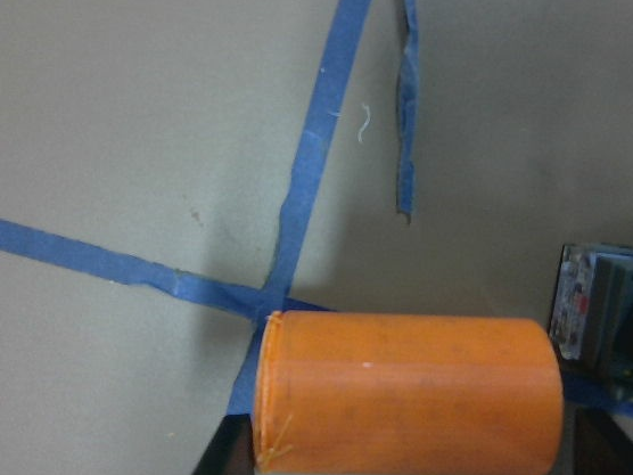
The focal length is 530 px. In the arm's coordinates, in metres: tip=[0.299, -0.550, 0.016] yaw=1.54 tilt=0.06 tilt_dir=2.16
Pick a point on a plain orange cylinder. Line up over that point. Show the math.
Plain orange cylinder: at (411, 395)
Spot straight below the gripper: (408, 423)
Offset right in the picture: about -0.002 m
Offset up in the picture: about 0.017 m
Picture right, in the arm's axes = (cos(yaw), sin(yaw)) = (cos(1.54), sin(1.54)) = (0.031, 1.000)
Picture up, in the arm's axes = (-sin(yaw), cos(yaw)) = (-1.000, 0.031)
Move = offset right * picture right + offset up * picture up = -0.002 * (0.031, 1.000) + 0.017 * (-1.000, 0.031) = (-0.017, -0.001) m
New position = tip + move = (0.299, -0.550) + (-0.017, -0.001) = (0.282, -0.551) m
Distance to move = sqrt((-0.017)^2 + (-0.001)^2) = 0.017 m
Lined up to begin with (within 0.02 m)? 0.017 < 0.02, so yes
